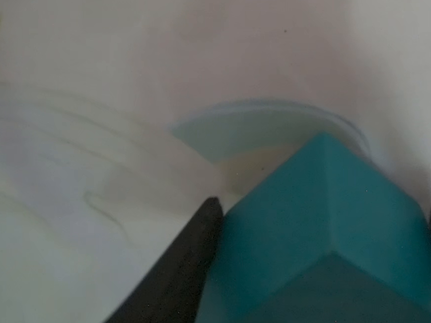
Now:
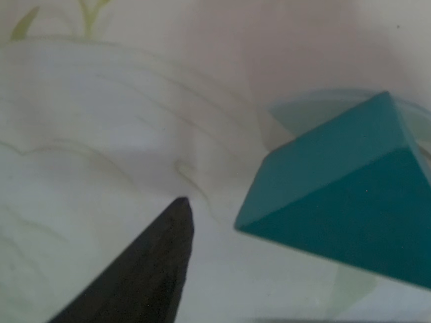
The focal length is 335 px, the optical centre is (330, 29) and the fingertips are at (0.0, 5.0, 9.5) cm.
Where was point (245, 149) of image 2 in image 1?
[154, 173]
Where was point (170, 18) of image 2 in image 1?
[56, 50]
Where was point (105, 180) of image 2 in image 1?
[17, 222]
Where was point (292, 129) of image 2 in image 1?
[198, 148]
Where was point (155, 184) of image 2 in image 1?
[67, 220]
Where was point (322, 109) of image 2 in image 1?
[224, 123]
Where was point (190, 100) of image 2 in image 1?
[91, 131]
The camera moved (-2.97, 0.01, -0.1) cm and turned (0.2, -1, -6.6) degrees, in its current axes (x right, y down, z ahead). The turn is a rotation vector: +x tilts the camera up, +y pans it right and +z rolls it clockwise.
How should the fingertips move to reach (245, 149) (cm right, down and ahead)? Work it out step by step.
Match in image 1: (154, 173)
Lens distortion: small
Corrected for the turn = (154, 173) rotated by (-0.2, 1, 6.6) degrees = (146, 152)
Disparity in x = 146 − 245 = -99 px
Pixels from centre = 146 − 330 = -184 px
Depth = (focal length × move right − pixels from centre × move ahead) / disparity = (335 × (-2.97) − (-184) × (-0.1)) / (-99) = (-994.95 − 18.4) / (-99) = -1013.35 / (-99) = 10.2 cm
Right of the camera ≈ -2.6 cm
Down from the camera ≈ 3.4 cm
From the fingertips = (right, down, depth) − fingertips = (-2.6, 3.4, 10.2) − (0.0, 5.0, 9.5) = (-2.6, -1.6, 0.7) cm
Between the fingers? maybe
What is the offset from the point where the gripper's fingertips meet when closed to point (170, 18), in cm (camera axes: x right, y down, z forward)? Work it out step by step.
Match in image 1: (56, 50)
Lens distortion: small
Corrected for the turn = (56, 50) rotated by (-0.2, 1, 6.6) degrees = (65, 20)
Disparity in x = 65 − 170 = -105 px
Pixels from centre = 65 − 330 = -265 px
Depth = (focal length × move right − pixels from centre × move ahead) / disparity = (335 × (-2.97) − (-265) × (-0.1)) / (-105) = (-994.95 − 26.5) / (-105) = -1021.45 / (-105) = 9.7 cm
Right of the camera = (x − centre x) × depth / focal length = (170 − 330) × 9.7 / 335 = -4.6 cm
Down from the camera = (y − centre y) × depth / focal length = (18 − 29) × 9.7 / 335 = -0.3 cm
From the fingertips = (right, down, depth) − fingertips = (-4.6, -0.3, 9.7) − (0.0, 5.0, 9.5) = (-4.6, -5.3, 0.2) cm
Between the fingers? no
